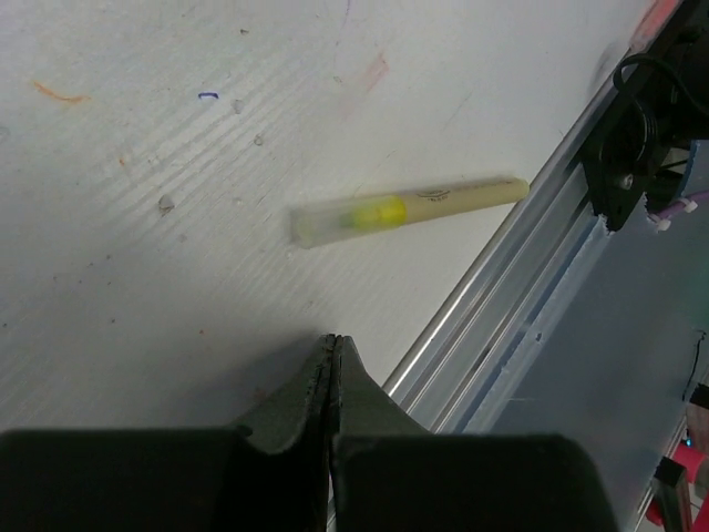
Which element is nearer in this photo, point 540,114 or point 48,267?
point 48,267

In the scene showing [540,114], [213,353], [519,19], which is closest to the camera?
[213,353]

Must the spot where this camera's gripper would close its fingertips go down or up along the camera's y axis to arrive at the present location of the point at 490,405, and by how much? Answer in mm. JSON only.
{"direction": "down", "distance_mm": 50}

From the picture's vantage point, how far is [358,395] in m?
0.092

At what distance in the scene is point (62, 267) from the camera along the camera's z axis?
101 millimetres

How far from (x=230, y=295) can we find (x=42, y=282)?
47 millimetres

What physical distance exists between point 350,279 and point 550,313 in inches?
6.04

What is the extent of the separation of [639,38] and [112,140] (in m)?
0.283

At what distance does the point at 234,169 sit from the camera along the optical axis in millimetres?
121

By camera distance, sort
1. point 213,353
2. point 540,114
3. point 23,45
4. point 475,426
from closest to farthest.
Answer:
point 23,45
point 213,353
point 540,114
point 475,426

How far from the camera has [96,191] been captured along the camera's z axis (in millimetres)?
102

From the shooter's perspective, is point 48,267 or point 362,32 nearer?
point 48,267

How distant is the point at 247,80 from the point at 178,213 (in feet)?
0.134

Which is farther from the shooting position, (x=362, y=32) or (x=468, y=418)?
(x=468, y=418)

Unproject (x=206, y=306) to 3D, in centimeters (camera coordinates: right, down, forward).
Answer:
(-4.5, 1.1, 12.6)

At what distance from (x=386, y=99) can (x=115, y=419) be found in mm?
129

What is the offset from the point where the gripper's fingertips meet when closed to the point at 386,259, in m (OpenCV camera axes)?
(0.018, -0.028, 0.019)

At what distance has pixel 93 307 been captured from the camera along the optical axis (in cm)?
10.7

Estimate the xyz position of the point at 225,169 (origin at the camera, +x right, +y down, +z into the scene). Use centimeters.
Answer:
(-3.8, -2.8, 11.9)

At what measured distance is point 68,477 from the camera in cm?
3.1

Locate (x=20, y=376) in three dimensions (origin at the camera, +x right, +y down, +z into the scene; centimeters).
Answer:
(-8.0, 2.5, 10.1)

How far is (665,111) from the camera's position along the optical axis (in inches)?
9.92

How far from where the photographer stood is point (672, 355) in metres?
0.467

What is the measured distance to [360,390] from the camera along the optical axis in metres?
0.095

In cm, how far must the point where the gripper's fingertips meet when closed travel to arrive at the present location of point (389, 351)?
4.0

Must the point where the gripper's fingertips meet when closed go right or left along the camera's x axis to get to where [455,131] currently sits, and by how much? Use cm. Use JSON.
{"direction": "right", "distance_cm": 4.6}

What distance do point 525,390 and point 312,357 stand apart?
187 mm
